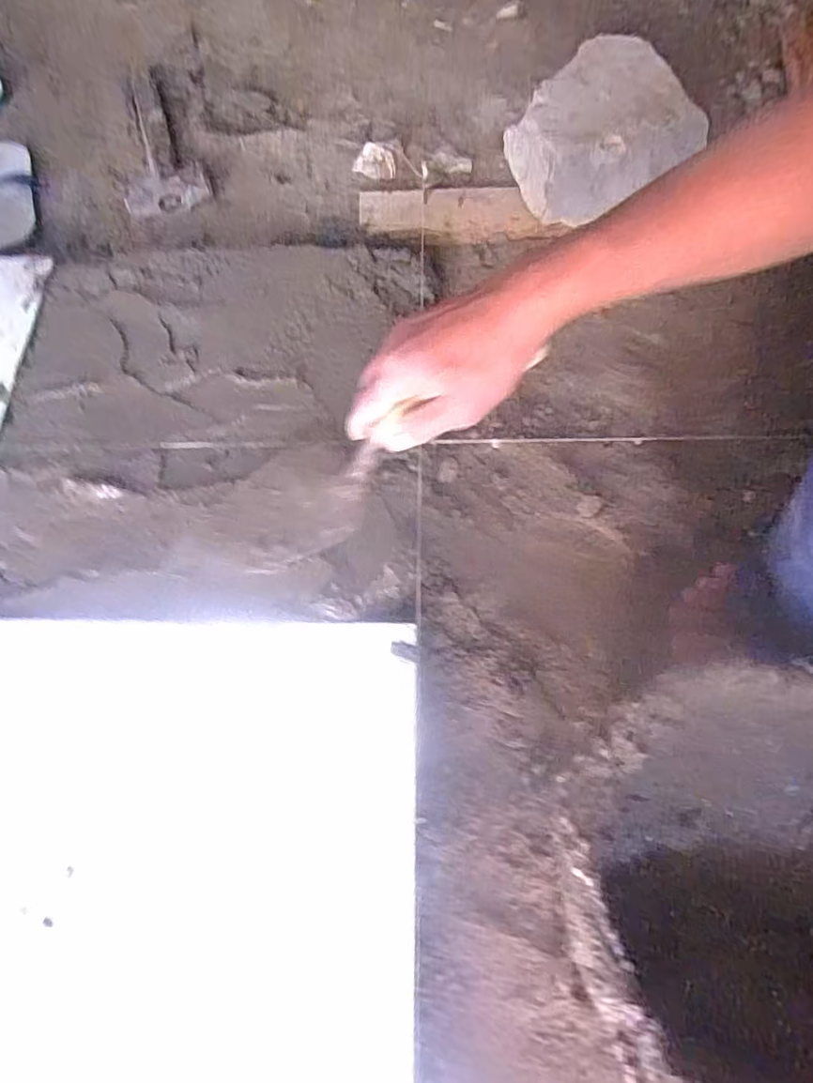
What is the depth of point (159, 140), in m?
0.748
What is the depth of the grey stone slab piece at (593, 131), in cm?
67.5
